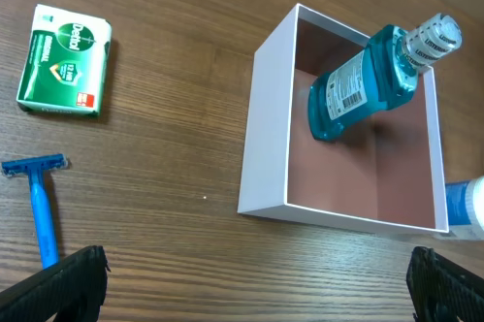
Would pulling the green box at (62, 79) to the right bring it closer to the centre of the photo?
Yes
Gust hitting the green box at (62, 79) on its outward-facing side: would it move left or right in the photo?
Right
